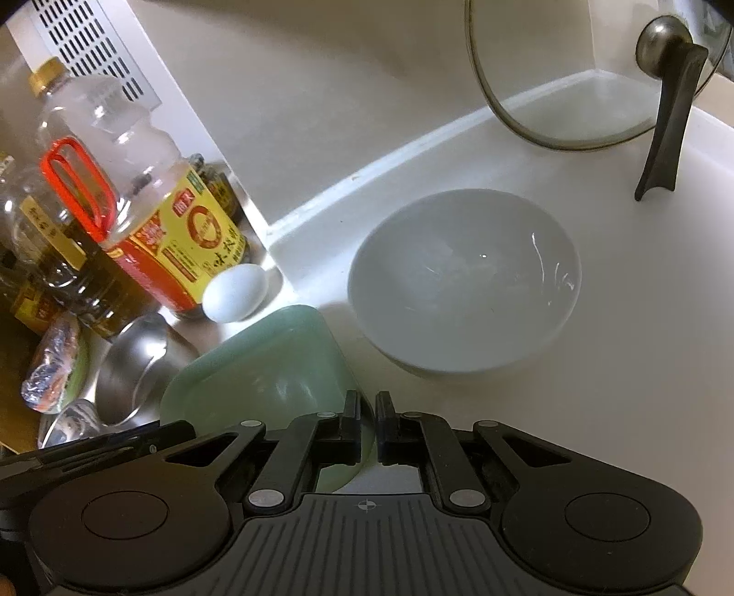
is pixel column 581, row 154 nearer to camera compared to pixel column 297, row 118
No

Looking at this photo, would you say pixel column 157, row 99 is nearer to the camera than pixel column 403, row 417?
No

Of pixel column 171, row 484 and pixel column 290, row 282, which is a longer way from the camera?
Pixel column 290, row 282

Work out how far pixel column 318, row 27 is from the camera's viewpoint.
17 centimeters

I'd like to know the distance between pixel column 157, row 99 and pixel column 297, row 118.
26 centimeters

Pixel column 318, row 27 and pixel column 581, row 154: distance?
29 centimeters

